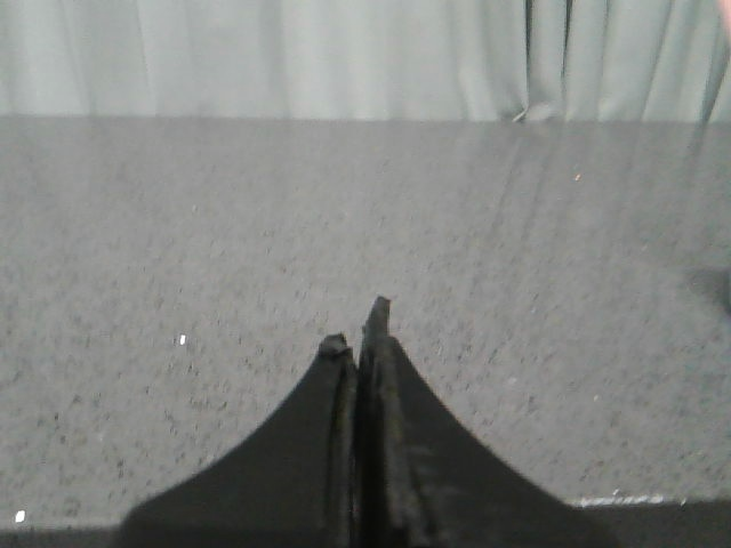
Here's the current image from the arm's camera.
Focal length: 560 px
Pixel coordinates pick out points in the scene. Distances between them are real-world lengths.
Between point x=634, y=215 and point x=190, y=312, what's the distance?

404 mm

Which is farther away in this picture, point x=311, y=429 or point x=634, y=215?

point x=634, y=215

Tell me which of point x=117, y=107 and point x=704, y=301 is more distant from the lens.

point x=117, y=107

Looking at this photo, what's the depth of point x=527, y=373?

324 mm

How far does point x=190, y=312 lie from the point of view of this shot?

368 mm

